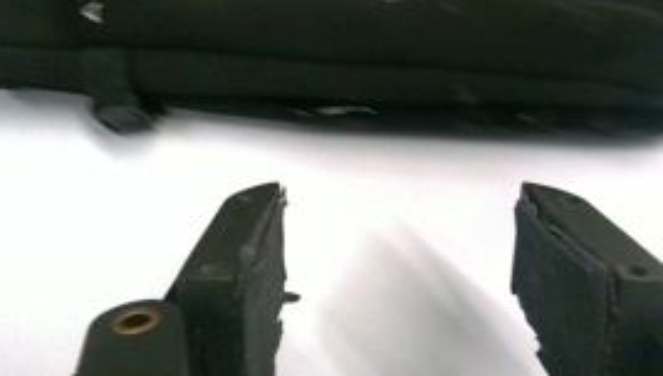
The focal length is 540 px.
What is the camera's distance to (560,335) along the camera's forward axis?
0.258ft

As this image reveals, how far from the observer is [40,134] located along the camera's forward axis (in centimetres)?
15.5

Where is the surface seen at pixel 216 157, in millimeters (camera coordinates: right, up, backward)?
(-31, 9, -150)

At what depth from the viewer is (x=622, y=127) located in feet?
0.482

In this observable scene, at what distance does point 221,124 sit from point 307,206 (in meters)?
0.037

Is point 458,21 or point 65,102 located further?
point 65,102

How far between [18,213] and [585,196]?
14.8 cm

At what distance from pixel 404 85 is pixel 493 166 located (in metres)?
0.033

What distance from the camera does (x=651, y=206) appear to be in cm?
13.8

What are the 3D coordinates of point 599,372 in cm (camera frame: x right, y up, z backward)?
(3.5, -2.4, -6.9)

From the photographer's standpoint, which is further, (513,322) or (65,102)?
(65,102)

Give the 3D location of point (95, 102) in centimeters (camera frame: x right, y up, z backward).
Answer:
(-6.3, 2.3, -14.6)

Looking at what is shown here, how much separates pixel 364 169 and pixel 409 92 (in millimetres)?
24

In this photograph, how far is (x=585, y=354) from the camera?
0.072 m

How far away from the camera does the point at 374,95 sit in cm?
14.4

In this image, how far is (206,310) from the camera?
0.069 metres

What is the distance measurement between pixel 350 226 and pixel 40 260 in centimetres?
7.7

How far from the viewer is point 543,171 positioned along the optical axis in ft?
0.475

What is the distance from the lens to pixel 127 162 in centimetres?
15.0

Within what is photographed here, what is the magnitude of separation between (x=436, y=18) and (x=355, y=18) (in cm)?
2.1

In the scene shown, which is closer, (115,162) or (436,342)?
(436,342)
